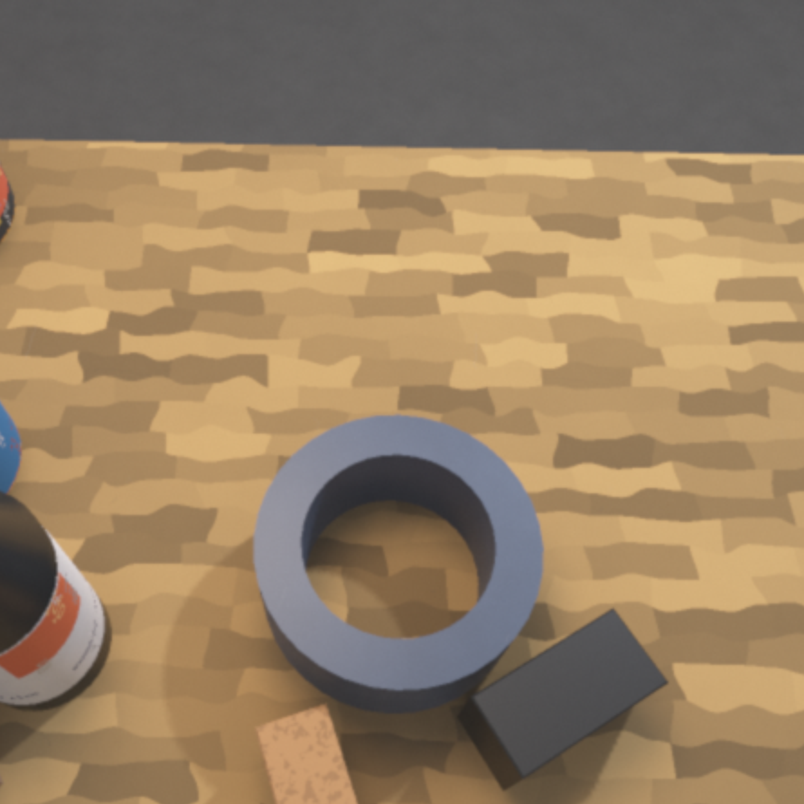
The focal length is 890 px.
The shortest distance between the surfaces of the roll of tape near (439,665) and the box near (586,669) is 0.6 cm.
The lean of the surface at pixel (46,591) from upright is 1°.
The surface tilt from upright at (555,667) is 90°.
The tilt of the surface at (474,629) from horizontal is 0°.
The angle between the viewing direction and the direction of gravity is 30°.
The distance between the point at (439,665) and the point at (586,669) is 5.5 cm.
